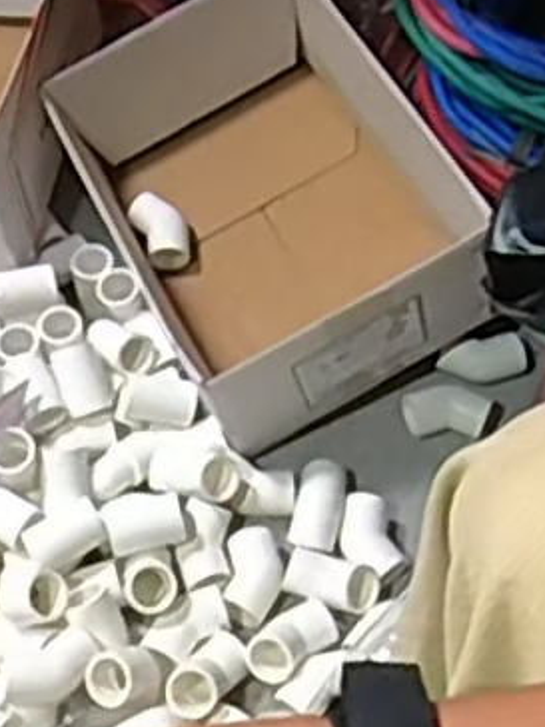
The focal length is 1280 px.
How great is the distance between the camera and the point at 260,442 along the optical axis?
885 mm

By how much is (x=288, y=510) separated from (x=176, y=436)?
0.299ft

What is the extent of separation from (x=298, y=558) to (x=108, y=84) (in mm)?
399

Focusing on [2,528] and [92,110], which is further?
[92,110]

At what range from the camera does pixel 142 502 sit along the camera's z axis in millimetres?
834

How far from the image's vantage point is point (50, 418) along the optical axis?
0.877 metres

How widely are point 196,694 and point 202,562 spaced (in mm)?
90

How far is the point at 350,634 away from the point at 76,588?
0.178m

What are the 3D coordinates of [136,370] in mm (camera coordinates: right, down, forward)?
(-95, 5, 888)

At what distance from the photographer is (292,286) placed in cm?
96.8

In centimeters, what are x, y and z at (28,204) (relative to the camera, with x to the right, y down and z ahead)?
(-17.9, -11.7, 92.9)

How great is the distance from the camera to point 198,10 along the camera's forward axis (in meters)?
0.969

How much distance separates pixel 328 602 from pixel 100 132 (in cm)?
41.7

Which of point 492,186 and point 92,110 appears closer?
point 492,186

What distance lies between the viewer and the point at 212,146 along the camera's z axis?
1.025 meters

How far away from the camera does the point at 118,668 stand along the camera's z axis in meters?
0.777

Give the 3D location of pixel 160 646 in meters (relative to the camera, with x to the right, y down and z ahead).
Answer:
(-0.070, 0.176, 0.804)

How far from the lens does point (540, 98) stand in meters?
0.820

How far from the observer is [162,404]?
884mm

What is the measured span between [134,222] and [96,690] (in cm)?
36.8
